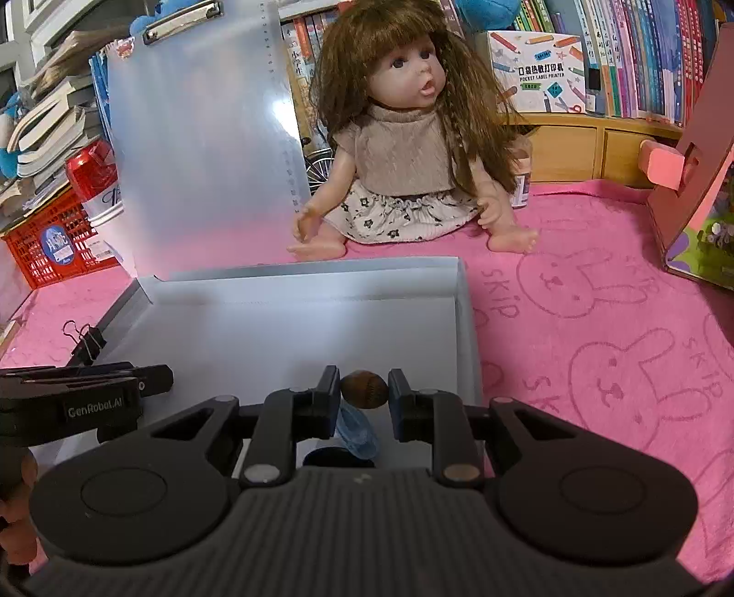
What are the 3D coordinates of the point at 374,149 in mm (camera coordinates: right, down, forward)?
(10, -127, 287)

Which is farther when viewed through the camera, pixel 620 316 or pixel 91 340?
pixel 91 340

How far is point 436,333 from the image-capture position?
213 mm

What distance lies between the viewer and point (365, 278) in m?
0.24

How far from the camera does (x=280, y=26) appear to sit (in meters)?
0.27

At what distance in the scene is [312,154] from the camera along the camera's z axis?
0.33 metres

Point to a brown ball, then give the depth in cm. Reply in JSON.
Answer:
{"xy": [364, 389], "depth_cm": 13.1}

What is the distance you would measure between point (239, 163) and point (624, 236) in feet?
1.30

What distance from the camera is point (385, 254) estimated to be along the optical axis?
300 mm

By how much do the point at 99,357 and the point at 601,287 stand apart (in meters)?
0.42

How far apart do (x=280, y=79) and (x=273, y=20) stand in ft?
0.25

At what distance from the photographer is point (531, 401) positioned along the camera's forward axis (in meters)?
0.17

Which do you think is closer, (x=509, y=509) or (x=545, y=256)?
(x=509, y=509)

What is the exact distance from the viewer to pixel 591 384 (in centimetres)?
16.3

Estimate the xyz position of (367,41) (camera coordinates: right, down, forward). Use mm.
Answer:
(4, -185, 203)

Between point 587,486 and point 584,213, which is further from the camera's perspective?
point 584,213

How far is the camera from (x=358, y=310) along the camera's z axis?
9.46 inches

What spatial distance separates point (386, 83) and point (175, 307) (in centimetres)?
26.7
